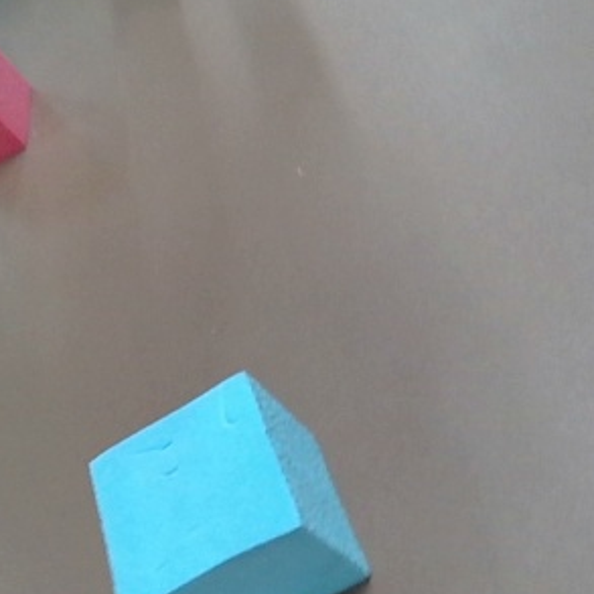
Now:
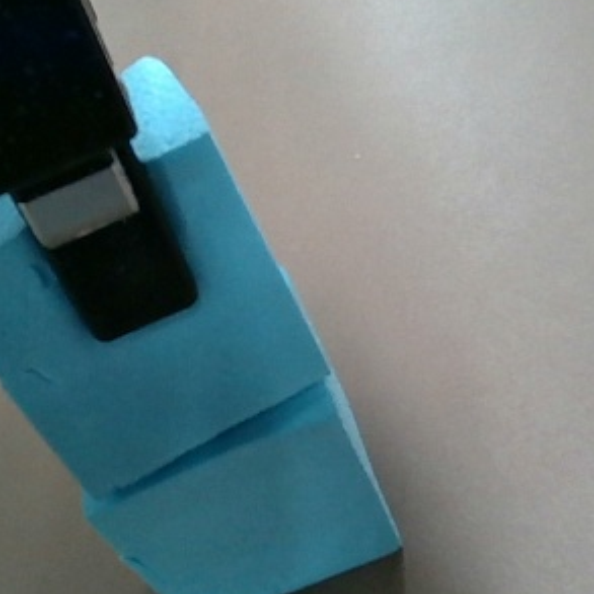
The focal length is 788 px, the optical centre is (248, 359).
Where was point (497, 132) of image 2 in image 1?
[424, 139]
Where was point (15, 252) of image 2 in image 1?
moved
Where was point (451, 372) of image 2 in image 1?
[399, 406]
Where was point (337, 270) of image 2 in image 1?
[294, 300]
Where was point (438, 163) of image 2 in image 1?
[373, 176]
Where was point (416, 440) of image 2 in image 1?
[375, 474]
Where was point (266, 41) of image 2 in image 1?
[196, 18]
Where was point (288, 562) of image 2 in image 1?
out of view
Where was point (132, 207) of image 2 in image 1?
moved
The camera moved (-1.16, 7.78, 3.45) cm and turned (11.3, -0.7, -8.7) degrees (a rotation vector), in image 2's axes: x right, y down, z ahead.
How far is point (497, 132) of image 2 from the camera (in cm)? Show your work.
Match in image 1: (424, 139)
Lens distortion: small
Without the rotation = (424, 139) rotated by (-11.3, 0.7, 8.7) degrees = (447, 327)
Disparity in y = 327 − 132 = 195 px
Pixels from centre = 327 − 359 = -32 px
Depth = (focal length × move down − pixels from centre × move ahead) ÷ disparity = (788 × 7.78 − (-32) × 3.45) ÷ 195 = (6130.64 − (-110.4)) ÷ 195 = 6241.04 ÷ 195 = 32.0 cm
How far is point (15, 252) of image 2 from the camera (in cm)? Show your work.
Match in image 1: it moved, so can't triangulate
Depth by eye ≈ 13.2 cm
